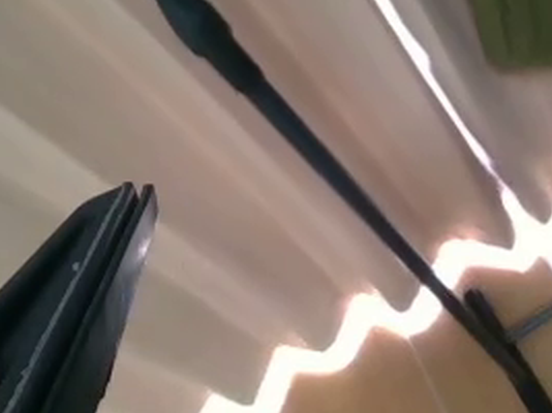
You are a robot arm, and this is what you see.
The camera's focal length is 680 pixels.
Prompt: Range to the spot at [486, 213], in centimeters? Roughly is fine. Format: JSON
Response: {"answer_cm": 111}

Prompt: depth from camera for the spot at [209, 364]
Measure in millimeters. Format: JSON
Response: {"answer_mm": 1232}

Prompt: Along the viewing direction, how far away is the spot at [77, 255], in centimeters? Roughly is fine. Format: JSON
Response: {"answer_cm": 13}

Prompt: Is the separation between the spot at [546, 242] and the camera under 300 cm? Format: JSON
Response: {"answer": true}

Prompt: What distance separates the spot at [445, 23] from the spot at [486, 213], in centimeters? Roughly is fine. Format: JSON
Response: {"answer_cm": 40}

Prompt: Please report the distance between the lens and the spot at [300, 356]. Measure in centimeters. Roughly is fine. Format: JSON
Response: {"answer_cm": 132}

